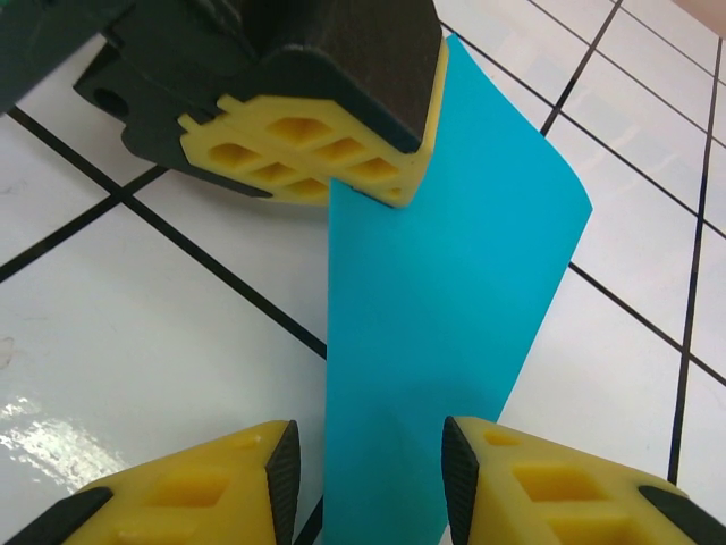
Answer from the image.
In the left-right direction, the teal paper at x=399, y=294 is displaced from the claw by 8 mm to the right.
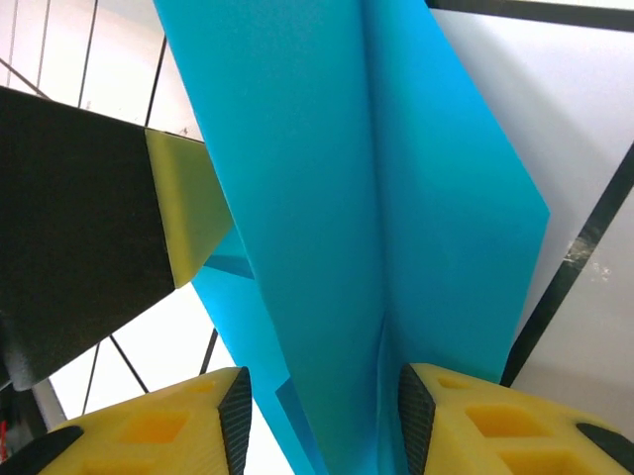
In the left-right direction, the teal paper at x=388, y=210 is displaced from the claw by 16 mm to the right.
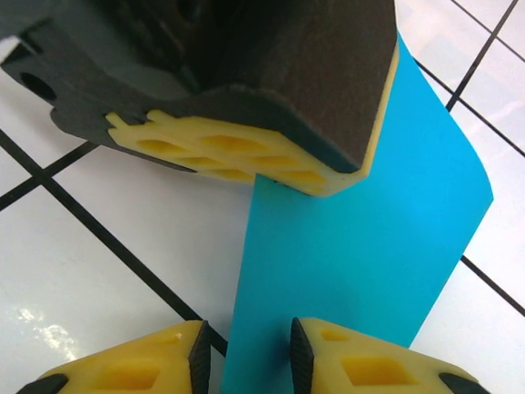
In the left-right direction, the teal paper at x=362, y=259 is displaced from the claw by 39 mm to the right.
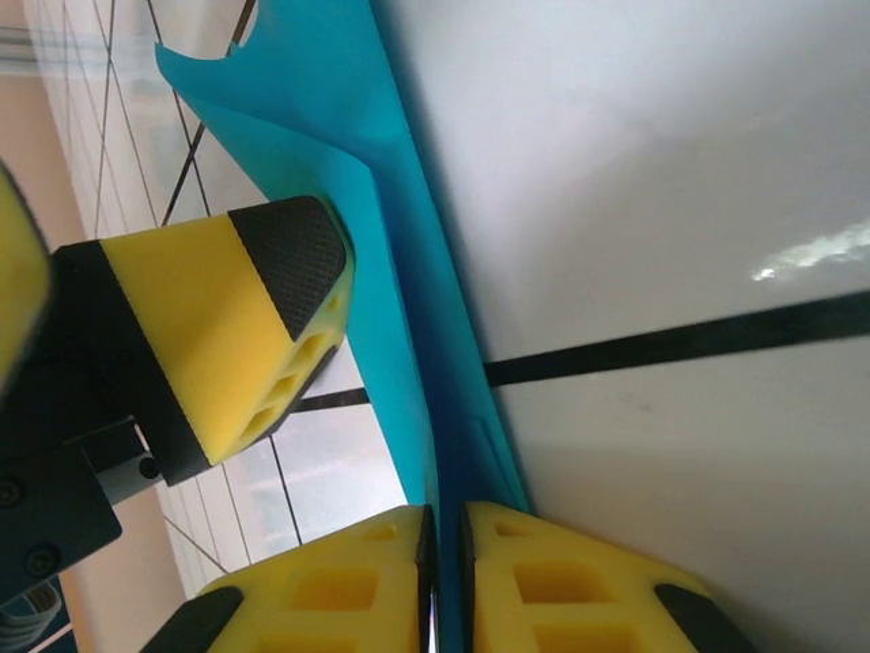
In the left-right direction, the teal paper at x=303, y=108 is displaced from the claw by 28 mm to the left.
